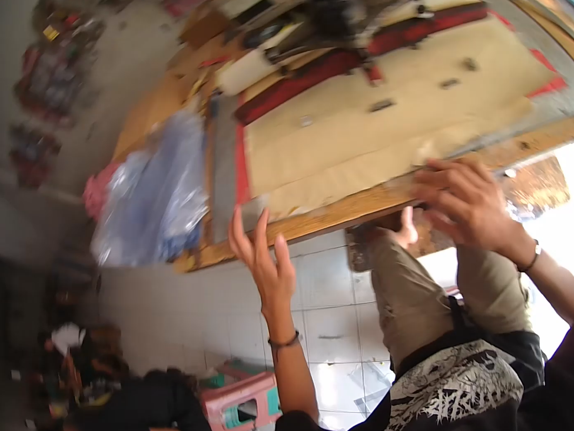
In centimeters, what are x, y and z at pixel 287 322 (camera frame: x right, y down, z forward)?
(-0.2, 17.5, 39.1)

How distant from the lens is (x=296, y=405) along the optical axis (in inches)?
14.79

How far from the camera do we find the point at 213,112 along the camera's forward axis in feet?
1.945

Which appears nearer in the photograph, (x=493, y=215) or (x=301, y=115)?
(x=493, y=215)

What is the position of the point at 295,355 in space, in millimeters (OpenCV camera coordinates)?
(11, 239, 388)

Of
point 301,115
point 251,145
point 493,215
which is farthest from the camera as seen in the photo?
point 251,145

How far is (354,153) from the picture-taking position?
13.60 inches

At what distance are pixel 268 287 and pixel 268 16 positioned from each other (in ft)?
1.901

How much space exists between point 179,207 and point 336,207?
30.2cm

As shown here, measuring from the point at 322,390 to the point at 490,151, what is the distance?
1.399 m

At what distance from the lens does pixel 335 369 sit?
1.155m

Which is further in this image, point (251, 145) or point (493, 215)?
point (251, 145)

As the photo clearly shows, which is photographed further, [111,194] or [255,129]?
[111,194]

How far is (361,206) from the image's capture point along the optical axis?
1.081 ft

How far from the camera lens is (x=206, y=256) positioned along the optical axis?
48.1 centimetres

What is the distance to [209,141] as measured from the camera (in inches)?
22.74

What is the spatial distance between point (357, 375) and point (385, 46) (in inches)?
53.05

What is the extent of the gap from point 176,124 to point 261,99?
8.98 inches

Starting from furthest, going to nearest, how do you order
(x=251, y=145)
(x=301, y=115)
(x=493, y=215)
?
1. (x=251, y=145)
2. (x=301, y=115)
3. (x=493, y=215)

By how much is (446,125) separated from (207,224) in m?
0.460

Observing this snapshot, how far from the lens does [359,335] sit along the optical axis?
1.132m

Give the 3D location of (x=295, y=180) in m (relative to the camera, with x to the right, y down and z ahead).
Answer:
(0.012, -0.054, 0.394)

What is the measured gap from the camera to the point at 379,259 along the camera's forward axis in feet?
2.040
